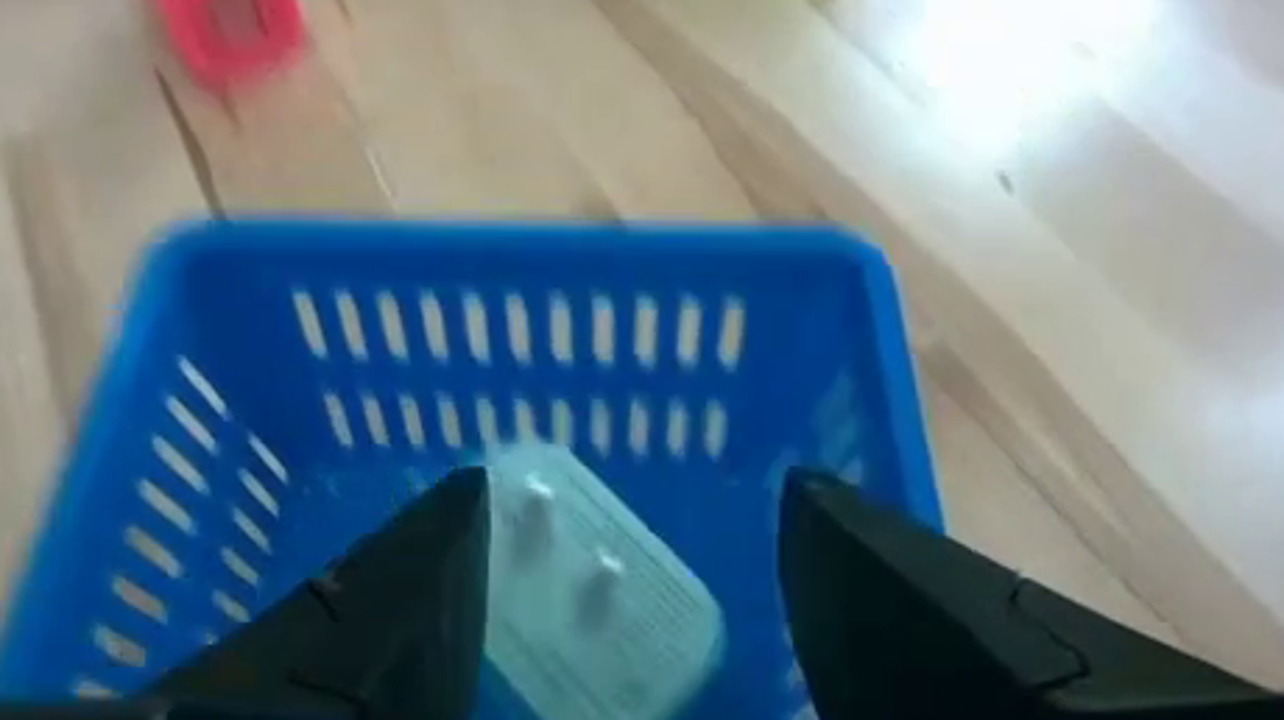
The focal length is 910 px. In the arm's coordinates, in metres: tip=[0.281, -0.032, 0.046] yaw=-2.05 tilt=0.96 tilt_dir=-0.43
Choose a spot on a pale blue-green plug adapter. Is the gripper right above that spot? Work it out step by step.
Pale blue-green plug adapter: at (584, 615)
Going straight down, the gripper lands at: (649, 574)
Gap right in the picture ~ -0.009 m
Gap up in the picture ~ -0.006 m
Picture right, in the arm's axes = (cos(yaw), sin(yaw)) = (cos(-2.05), sin(-2.05)) = (-0.461, -0.887)
Picture up, in the arm's axes = (-sin(yaw), cos(yaw)) = (0.887, -0.461)
Move = gap right * picture right + gap up * picture up = -0.009 * (-0.461, -0.887) + (-0.006) * (0.887, -0.461) = (-0.001, 0.011) m
Target = tip + move = (0.281, -0.032) + (-0.001, 0.011) = (0.280, -0.021) m
Distance to move = sqrt((-0.001)**2 + 0.011**2) = 0.011 m
Lined up (within 0.02 m)? 0.011 < 0.02, so yes
